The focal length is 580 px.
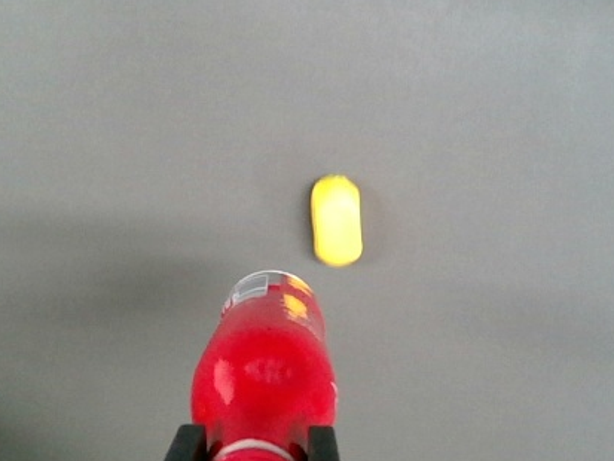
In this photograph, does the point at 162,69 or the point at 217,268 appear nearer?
the point at 162,69

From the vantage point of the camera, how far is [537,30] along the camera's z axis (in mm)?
517

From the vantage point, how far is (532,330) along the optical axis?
587mm

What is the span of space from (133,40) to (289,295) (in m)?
0.36

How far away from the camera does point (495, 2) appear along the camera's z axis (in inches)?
20.02

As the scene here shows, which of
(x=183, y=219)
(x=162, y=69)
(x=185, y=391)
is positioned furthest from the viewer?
(x=185, y=391)

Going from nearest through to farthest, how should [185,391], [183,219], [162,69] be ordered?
[162,69] → [183,219] → [185,391]

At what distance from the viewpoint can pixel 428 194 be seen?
1.791 ft

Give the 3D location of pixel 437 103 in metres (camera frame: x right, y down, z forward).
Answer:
(0.117, -0.114, 0.526)

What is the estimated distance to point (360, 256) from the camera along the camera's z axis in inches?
21.91

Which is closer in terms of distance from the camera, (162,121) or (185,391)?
(162,121)

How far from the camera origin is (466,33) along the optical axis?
51.3cm

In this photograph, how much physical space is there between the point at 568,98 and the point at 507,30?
0.09 meters

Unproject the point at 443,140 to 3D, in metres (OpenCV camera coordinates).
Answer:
(0.125, -0.082, 0.535)

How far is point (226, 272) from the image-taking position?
552mm

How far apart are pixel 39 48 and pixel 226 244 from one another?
237mm

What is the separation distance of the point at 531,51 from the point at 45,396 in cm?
57.5

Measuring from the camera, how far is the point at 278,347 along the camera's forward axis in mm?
168

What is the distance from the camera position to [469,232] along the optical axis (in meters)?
0.56

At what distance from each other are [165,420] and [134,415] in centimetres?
3.3

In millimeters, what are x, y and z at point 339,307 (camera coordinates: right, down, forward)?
(32, 76, 568)

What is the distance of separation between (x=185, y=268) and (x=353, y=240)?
0.542 feet
